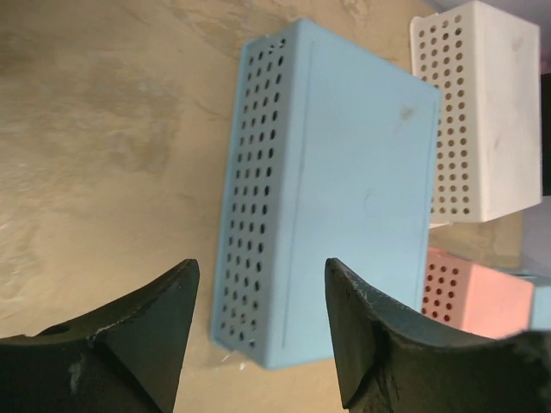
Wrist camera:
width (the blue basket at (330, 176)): 0.208m
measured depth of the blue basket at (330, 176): 0.268m
